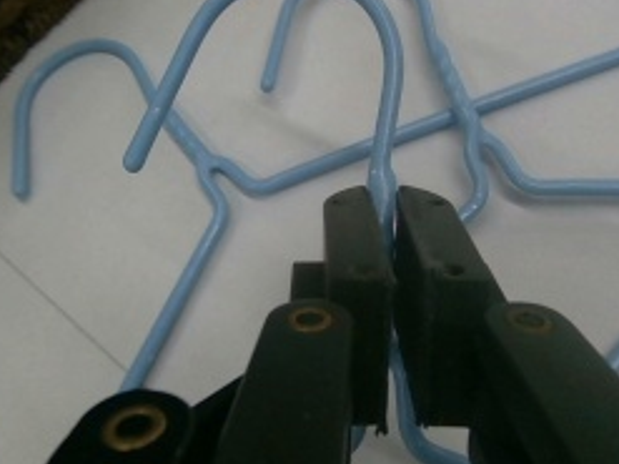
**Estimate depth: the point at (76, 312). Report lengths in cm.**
I'd say 16.6 centimetres.

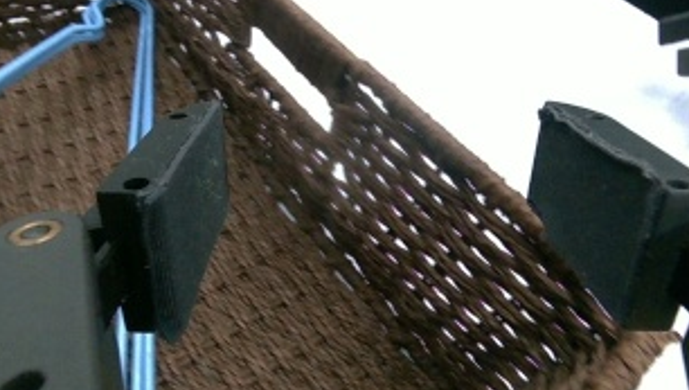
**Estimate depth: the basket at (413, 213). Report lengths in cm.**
I'd say 21.2 centimetres.

